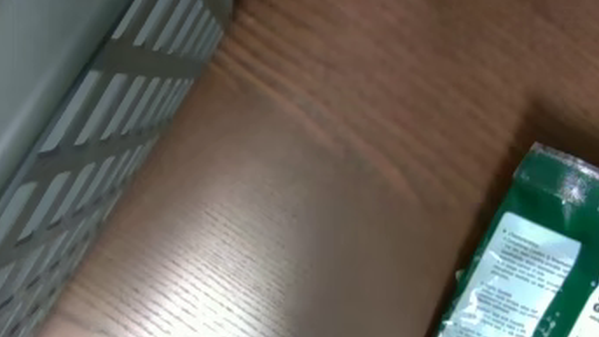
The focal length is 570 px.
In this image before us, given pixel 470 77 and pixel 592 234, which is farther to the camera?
pixel 470 77

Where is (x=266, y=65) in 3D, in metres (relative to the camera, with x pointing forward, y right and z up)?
(0.369, -0.020, 0.065)

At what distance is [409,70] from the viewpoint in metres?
0.362

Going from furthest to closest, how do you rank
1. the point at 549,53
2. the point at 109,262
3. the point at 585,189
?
the point at 109,262 > the point at 549,53 > the point at 585,189

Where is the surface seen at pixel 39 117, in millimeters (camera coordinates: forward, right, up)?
(150, -65, 12)

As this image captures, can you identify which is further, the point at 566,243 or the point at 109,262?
the point at 109,262

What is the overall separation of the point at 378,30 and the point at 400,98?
0.045m

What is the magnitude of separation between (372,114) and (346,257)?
0.095 m

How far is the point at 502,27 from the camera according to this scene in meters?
0.356

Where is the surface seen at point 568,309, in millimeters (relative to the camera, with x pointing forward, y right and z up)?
(330, 165, -87)

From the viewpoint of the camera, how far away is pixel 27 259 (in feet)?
0.770

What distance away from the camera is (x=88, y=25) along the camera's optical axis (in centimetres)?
14.9

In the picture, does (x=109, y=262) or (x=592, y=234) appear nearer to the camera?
(x=592, y=234)

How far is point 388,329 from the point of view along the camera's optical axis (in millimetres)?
375

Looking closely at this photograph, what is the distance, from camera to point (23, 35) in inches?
5.72

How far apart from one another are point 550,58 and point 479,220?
113mm

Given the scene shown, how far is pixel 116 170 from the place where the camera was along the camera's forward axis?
0.297 metres

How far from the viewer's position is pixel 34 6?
0.145m

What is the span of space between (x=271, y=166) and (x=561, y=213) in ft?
0.597

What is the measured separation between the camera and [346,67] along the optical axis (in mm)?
365

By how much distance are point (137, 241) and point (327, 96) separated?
15.8 centimetres

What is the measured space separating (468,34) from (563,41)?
0.199 feet

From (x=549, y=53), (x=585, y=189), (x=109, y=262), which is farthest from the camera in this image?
(x=109, y=262)
